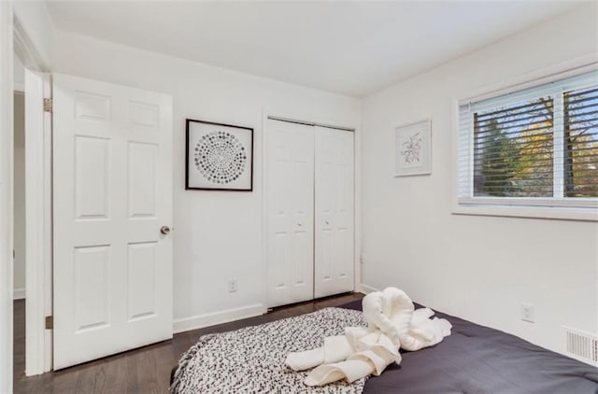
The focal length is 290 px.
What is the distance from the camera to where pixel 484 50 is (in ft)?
7.52

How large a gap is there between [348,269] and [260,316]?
1208 mm

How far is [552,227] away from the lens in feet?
6.26

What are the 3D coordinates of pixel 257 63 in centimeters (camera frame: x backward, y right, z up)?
(-260, -37, 118)

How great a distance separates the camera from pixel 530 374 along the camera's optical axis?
3.66 ft

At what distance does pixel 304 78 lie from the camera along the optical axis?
2920 millimetres

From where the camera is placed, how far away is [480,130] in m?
2.38

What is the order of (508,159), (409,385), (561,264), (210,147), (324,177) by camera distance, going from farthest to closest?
(324,177) > (210,147) > (508,159) > (561,264) > (409,385)

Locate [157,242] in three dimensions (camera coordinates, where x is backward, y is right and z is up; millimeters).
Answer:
(-2301, -1110, -355)

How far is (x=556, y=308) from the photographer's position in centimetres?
189

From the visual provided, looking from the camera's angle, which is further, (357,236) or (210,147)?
(357,236)

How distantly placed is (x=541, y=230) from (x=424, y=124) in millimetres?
1284

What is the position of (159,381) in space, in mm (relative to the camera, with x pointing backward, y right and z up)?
(-1838, -875, -1156)

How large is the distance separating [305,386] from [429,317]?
3.05 ft

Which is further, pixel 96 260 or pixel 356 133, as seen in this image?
pixel 356 133

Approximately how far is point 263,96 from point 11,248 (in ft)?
7.30

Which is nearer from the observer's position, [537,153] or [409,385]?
[409,385]

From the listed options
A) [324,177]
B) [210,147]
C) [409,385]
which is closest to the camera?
[409,385]

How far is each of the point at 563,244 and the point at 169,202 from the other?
2770 millimetres

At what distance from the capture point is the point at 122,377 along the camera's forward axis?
73.7 inches

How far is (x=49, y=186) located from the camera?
6.44 ft

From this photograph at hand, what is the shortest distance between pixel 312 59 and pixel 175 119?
50.4 inches

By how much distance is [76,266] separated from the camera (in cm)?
201
